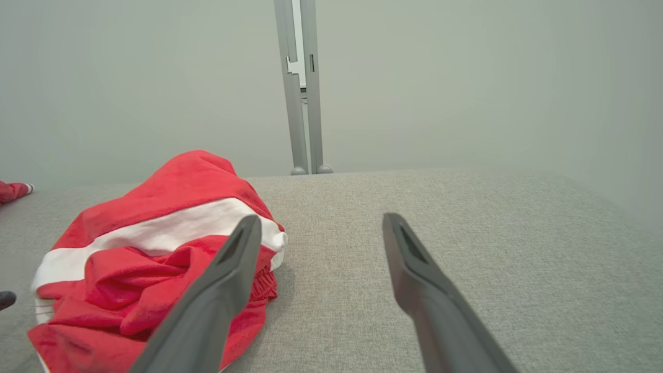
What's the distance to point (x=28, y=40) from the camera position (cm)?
62.0 cm.
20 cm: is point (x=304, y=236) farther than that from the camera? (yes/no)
Yes.
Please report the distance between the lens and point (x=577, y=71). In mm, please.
701 mm.
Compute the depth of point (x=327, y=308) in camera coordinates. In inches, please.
9.1 in.
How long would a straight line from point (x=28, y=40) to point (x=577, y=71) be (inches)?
48.0 in.
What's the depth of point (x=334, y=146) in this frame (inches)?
30.4 in.
